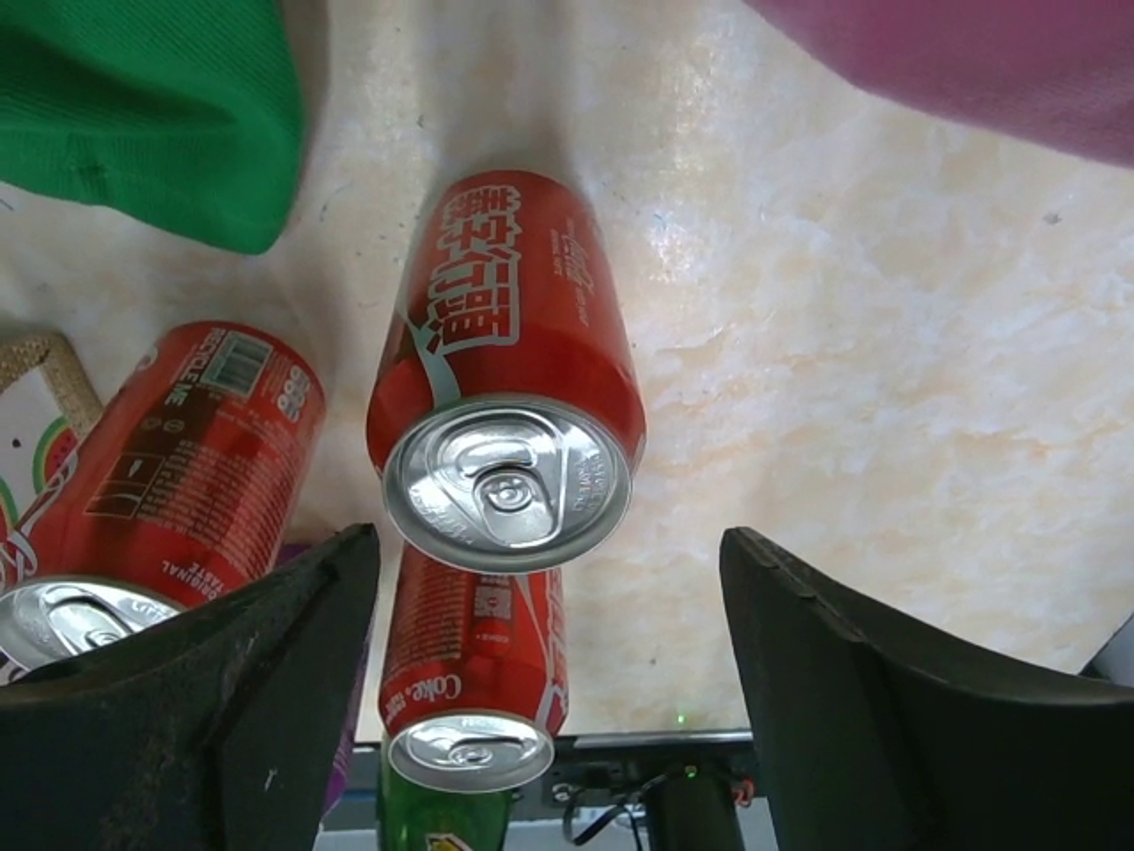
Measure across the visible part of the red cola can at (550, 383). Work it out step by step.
Physical size ≈ 6.0 cm
Edge pixels: (386, 340), (641, 408)
Size in the image = √((641 - 386)² + (408 - 340)²) = 264 px
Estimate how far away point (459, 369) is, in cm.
13.8
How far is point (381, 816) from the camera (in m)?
0.336
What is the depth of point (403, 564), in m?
0.271
